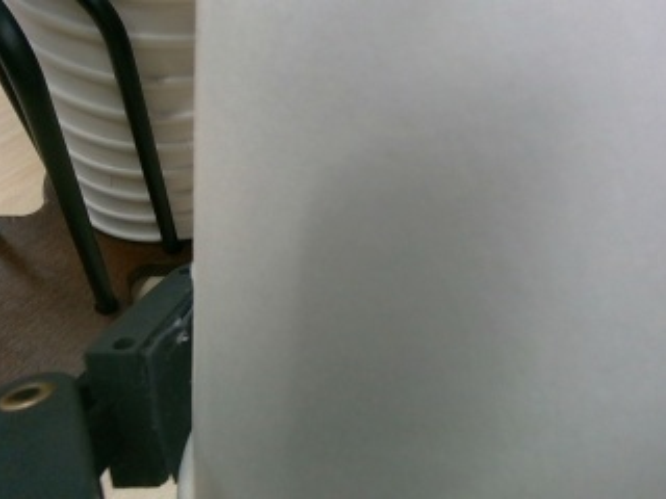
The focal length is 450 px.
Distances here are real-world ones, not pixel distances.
direct distance the spot at pixel (59, 75)–the spot at pixel (75, 339) ... 0.10 metres
distance from camera to the spot at pixel (567, 73) ... 0.04 metres
3D distance between the spot at pixel (473, 242) and the spot at pixel (186, 373) ... 0.05 metres
the spot at pixel (186, 373) vs the spot at pixel (473, 242) nearer camera ... the spot at pixel (473, 242)
